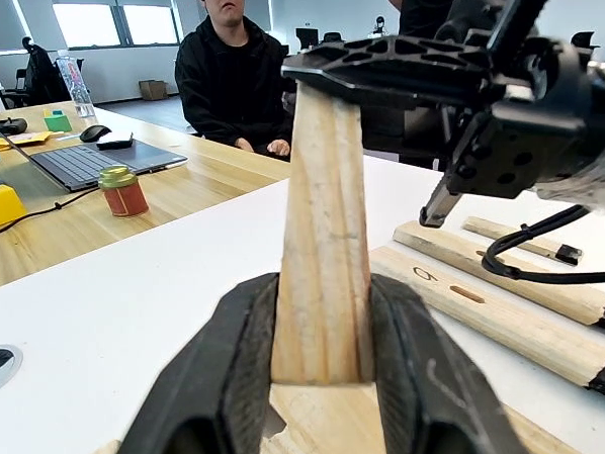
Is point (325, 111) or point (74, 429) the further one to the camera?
point (74, 429)

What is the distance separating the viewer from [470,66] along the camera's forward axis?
0.13 meters

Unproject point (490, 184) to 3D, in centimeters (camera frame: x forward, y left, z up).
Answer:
(14.2, -8.8, 2.0)

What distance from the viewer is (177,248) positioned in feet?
1.32

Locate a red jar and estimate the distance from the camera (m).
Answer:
(122, 191), 0.498 m

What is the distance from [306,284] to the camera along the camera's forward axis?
8.8cm

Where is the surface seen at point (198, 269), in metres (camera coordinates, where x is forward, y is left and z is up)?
(0.363, 0.121, -0.051)

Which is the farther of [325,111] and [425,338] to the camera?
[325,111]

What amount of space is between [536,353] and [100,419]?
1.074 feet

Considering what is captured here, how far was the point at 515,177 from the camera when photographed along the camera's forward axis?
0.14m

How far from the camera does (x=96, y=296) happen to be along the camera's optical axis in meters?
0.33

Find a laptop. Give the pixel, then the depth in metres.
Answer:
(79, 162), 0.728 metres

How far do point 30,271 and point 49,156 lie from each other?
0.50 meters

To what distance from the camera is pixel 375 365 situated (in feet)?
0.26

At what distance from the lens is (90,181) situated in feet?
2.06

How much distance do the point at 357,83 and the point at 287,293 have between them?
8.5 centimetres

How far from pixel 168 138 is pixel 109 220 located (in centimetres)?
51.4

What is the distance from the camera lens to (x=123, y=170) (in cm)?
50.3

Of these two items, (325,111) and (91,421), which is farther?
(91,421)
